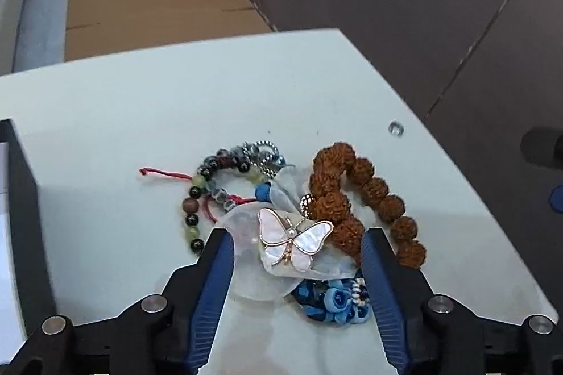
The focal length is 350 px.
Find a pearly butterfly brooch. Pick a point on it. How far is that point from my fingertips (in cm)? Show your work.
Where the fingertips would meet: pixel (294, 237), depth ≈ 13.1 cm
Pearly butterfly brooch: pixel (290, 242), depth ≈ 18.1 cm
Ahead = object depth - fingertip depth = 18.1 - 13.1 = 5.0 cm
Right of the fingertips ≈ -0.2 cm
Down from the fingertips ≈ 1.6 cm
Distance = √(ahead² + right² + down²) = √(5.0² + (-0.2)² + 1.6²) = 5.3 cm
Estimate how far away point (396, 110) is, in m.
0.31
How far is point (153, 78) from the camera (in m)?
0.25
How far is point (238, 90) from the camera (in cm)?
26.8
